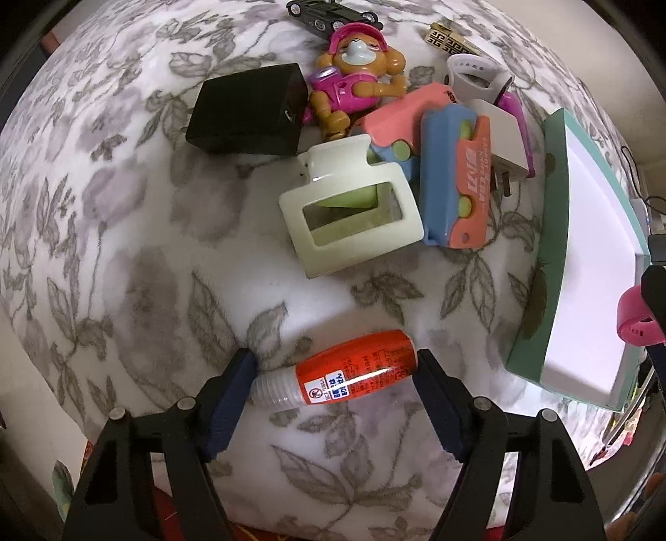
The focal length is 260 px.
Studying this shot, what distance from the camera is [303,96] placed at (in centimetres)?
10.3

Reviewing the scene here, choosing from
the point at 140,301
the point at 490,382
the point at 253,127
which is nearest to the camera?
the point at 253,127

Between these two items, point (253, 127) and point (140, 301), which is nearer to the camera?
point (253, 127)

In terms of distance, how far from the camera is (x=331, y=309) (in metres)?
0.122

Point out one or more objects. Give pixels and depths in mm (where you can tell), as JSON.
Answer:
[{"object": "floral bedcover", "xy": [125, 258], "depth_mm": 109}, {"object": "teal tray", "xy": [556, 233]}, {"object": "orange glue bottle", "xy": [346, 377], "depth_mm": 100}]

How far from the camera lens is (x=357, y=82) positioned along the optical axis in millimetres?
96

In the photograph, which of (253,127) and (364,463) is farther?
(364,463)

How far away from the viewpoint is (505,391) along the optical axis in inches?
5.29

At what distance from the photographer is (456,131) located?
0.291ft

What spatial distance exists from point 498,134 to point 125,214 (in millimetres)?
221

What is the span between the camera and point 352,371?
10.0cm

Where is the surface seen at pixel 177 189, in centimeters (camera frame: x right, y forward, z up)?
(-8.3, 11.3, 5.2)

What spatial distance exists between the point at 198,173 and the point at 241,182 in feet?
0.088

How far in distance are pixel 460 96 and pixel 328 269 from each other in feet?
0.518

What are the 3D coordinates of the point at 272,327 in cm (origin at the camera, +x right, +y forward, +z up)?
(-2.9, 11.9, -2.0)

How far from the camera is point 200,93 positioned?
88 mm

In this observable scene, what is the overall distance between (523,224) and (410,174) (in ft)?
0.324

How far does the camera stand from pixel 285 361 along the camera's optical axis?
12.0 centimetres
